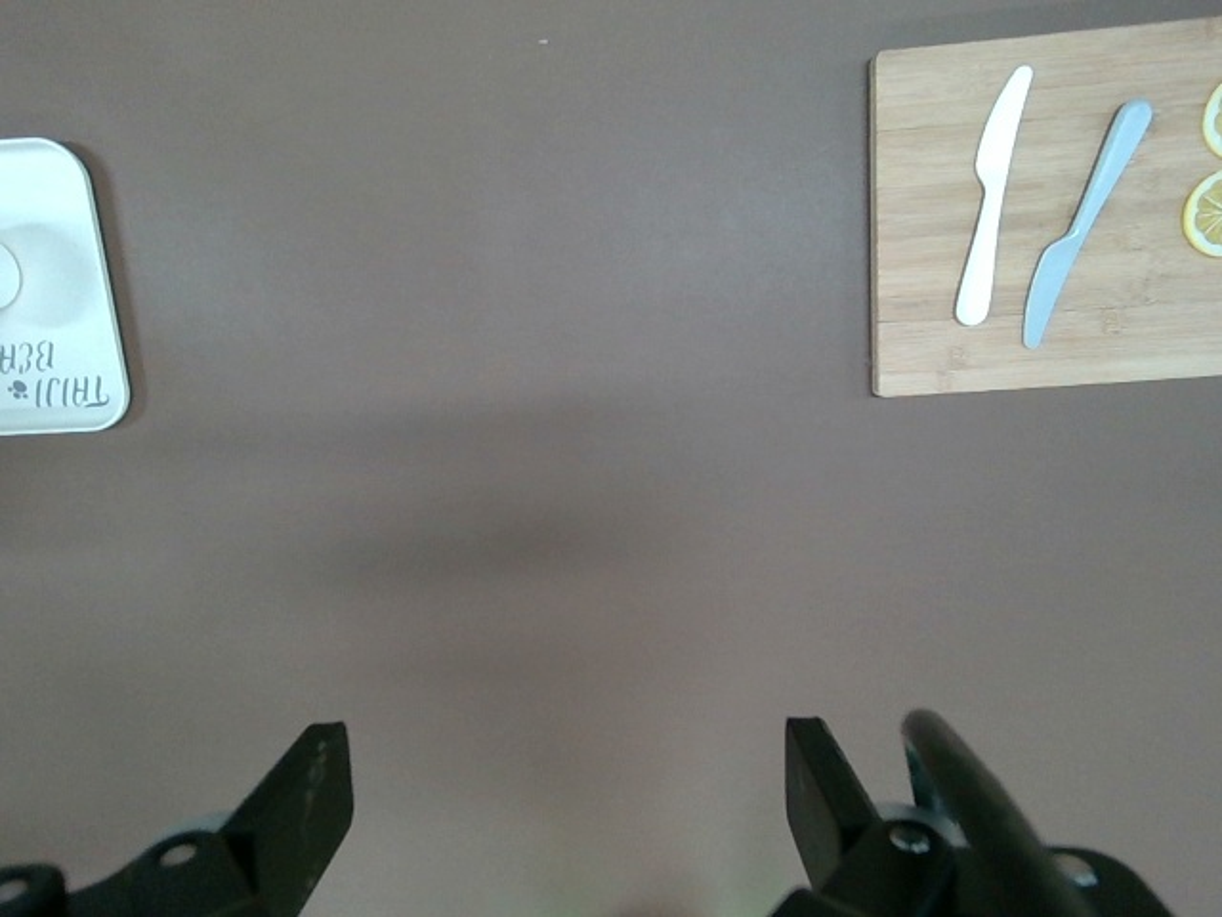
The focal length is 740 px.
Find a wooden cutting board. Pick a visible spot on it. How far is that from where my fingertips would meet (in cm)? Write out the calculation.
Where the fingertips would meet: pixel (567, 730), depth ~ 16.4 cm
Wooden cutting board: pixel (1138, 306), depth ~ 52.7 cm
Ahead = object depth - fingertip depth = 52.7 - 16.4 = 36.3 cm
Right of the fingertips ~ 38.7 cm
Down from the fingertips ~ -17.1 cm
Total distance = sqrt(ahead**2 + right**2 + down**2) = sqrt(36.3**2 + 38.7**2 + (-17.1)**2) = 55.7 cm
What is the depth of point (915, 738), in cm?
14.1
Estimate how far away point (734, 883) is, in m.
0.651
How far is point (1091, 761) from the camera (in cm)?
61.0
